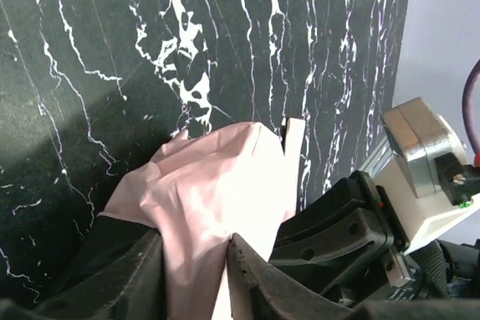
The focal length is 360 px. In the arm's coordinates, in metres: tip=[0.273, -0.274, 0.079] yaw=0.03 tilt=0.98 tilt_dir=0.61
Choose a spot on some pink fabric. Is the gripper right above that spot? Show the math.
Pink fabric: at (211, 190)
Where the gripper would land: (98, 193)
Gap right in the picture ≈ 0.002 m
Gap up in the picture ≈ 0.021 m
Picture right, in the arm's axes = (cos(yaw), sin(yaw)) = (cos(0.03), sin(0.03)) = (1.000, 0.030)
Picture up, in the arm's axes = (-sin(yaw), cos(yaw)) = (-0.030, 1.000)
Move = gap right × picture right + gap up × picture up = 0.002 × (1.000, 0.030) + 0.021 × (-0.030, 1.000) = (0.001, 0.021) m
New position = tip + move = (0.273, -0.274) + (0.001, 0.021) = (0.274, -0.253) m
Distance to move = √(0.001² + 0.021²) = 0.021 m
Lined up (within 0.02 m)? 0.021 ≥ 0.02, so no
